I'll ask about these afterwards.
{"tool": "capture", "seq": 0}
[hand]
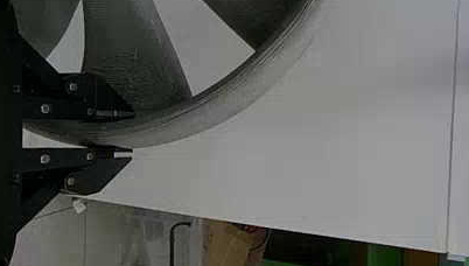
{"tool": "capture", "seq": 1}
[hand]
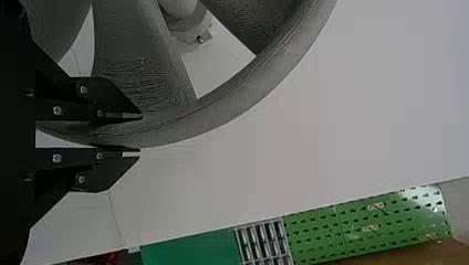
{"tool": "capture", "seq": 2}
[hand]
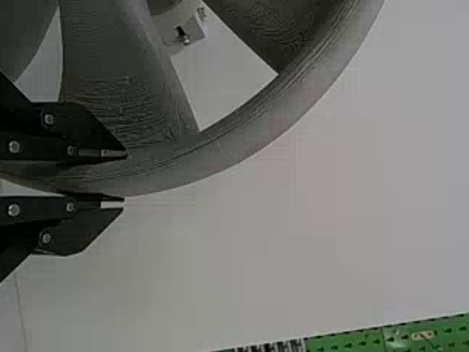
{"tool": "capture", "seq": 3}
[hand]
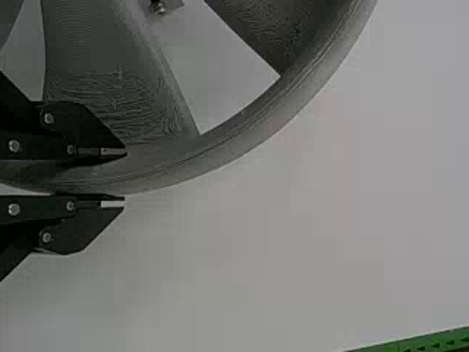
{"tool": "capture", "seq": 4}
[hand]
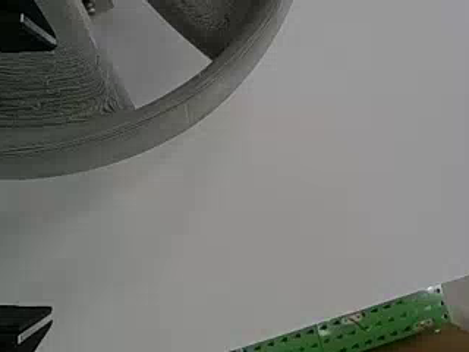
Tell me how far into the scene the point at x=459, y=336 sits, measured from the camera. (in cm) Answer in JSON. {"estimate_cm": 115.1}
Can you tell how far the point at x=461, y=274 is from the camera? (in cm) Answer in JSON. {"estimate_cm": 26.4}
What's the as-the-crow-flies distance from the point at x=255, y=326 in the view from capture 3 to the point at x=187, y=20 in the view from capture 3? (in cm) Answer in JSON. {"estimate_cm": 23.1}
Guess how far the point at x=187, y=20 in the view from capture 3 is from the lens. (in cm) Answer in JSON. {"estimate_cm": 23.1}
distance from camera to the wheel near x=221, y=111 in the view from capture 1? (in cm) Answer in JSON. {"estimate_cm": 12.1}
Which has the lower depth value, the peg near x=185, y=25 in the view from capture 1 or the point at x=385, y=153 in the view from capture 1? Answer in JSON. {"estimate": "peg near x=185, y=25 in the view from capture 1"}
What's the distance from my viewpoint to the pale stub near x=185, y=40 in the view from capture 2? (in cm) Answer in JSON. {"estimate_cm": 28.7}
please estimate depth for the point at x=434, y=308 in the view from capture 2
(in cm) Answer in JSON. {"estimate_cm": 25.5}
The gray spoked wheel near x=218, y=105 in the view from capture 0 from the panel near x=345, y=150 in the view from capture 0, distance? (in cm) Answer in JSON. {"estimate_cm": 31.2}
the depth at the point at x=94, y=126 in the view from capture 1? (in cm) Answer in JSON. {"estimate_cm": 12.8}
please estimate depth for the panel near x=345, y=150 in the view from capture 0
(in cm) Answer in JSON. {"estimate_cm": 37.7}
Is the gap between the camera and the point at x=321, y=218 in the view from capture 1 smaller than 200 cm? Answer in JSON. {"estimate": true}
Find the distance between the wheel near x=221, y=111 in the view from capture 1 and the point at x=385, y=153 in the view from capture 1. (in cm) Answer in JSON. {"estimate_cm": 30.3}
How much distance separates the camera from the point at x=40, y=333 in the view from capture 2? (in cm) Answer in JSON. {"estimate_cm": 30.0}
